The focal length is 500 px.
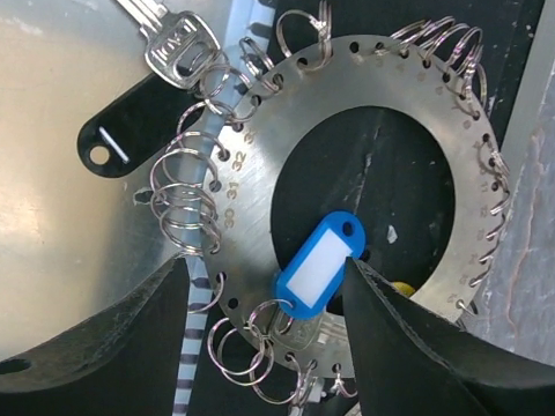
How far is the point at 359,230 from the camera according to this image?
0.206m

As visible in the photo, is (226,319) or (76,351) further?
(226,319)

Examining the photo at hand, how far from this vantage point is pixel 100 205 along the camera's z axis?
0.175 meters

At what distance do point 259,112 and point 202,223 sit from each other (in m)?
0.045

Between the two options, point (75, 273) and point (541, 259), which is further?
point (541, 259)

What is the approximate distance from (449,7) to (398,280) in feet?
0.389

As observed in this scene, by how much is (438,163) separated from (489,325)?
0.097 m

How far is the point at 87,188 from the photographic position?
0.565 feet

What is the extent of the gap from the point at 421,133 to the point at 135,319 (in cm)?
15.8

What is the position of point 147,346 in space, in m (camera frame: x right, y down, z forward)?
(-0.025, 0.027, 0.097)

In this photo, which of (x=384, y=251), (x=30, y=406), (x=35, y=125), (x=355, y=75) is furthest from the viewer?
(x=384, y=251)

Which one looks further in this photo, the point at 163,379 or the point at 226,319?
the point at 226,319

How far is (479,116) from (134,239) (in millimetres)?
152

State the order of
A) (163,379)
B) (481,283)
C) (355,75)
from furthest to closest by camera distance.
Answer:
(481,283) → (355,75) → (163,379)

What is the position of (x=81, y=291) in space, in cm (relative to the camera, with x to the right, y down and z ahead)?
(-7.1, 3.0, 17.9)

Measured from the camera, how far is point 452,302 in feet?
0.738

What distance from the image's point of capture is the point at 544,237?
0.850 feet

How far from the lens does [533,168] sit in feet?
0.809

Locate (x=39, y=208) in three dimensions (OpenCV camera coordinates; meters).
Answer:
(-0.081, 0.000, 0.168)

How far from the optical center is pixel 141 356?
0.093 meters

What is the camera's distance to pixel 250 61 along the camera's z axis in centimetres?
16.8

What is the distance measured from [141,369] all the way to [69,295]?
0.098 m

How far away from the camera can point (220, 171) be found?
0.180 m
